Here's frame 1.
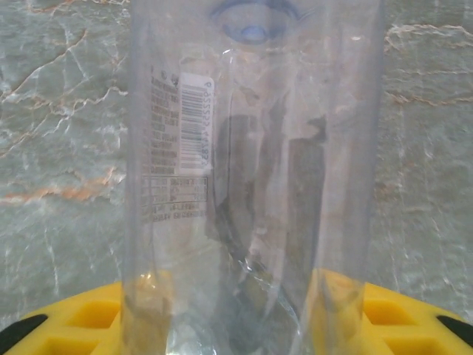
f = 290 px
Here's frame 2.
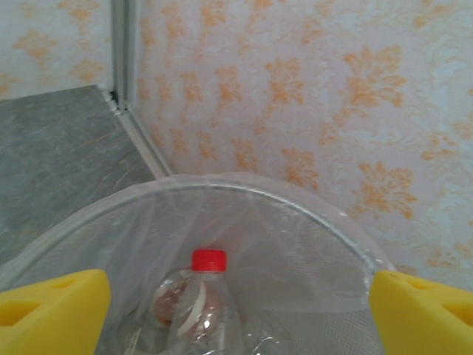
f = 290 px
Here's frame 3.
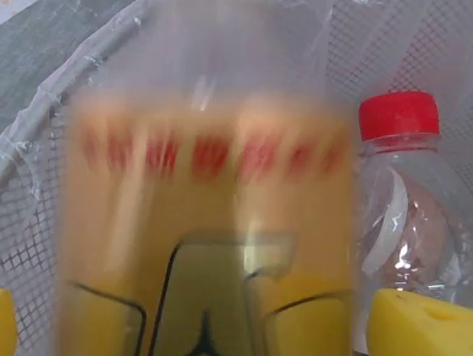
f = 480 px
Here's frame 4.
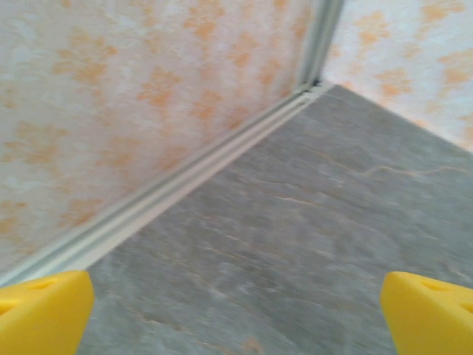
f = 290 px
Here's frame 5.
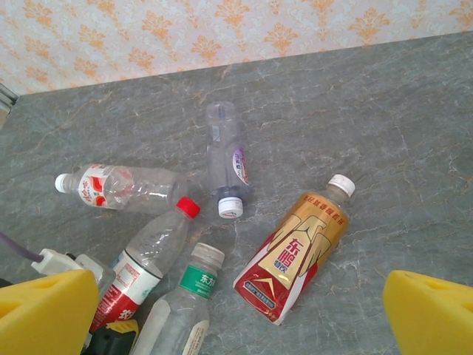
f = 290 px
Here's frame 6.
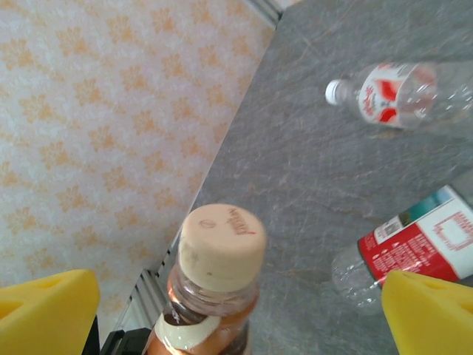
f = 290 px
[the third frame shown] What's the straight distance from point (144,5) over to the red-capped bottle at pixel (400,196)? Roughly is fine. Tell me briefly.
Roughly 14 cm.
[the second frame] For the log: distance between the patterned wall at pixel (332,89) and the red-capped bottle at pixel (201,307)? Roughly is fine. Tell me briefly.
~23 cm
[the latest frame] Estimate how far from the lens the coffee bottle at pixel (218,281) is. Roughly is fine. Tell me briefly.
Approximately 10 cm.
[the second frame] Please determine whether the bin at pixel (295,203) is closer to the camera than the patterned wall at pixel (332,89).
yep
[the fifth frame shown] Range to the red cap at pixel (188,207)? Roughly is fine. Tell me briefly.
About 39 cm from the camera.
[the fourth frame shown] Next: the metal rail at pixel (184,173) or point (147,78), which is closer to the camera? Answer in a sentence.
I'd say point (147,78).
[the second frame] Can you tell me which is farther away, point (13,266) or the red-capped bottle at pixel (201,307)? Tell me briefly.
The red-capped bottle at pixel (201,307).
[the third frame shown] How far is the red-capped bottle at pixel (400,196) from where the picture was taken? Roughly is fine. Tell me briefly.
Looks like 22 cm.
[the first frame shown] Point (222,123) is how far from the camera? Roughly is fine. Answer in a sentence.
The depth is 13 cm.
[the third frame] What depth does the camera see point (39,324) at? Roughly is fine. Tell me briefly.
14 cm.
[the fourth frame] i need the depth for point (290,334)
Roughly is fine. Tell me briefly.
Around 27 cm.
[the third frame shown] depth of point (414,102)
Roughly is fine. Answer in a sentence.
I'd say 20 cm.
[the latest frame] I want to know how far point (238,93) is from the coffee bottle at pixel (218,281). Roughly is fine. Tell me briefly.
roughly 69 cm
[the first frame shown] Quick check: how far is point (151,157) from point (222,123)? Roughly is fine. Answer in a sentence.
They're about 3 cm apart.
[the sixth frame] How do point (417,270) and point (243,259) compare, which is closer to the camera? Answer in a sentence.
Point (243,259) is nearer.
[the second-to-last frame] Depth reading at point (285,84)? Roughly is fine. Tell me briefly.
Looks like 50 cm.
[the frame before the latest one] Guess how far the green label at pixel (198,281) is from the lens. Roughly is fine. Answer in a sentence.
That's 33 cm.
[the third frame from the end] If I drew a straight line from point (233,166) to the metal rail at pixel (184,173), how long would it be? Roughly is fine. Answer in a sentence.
It's about 7 cm.
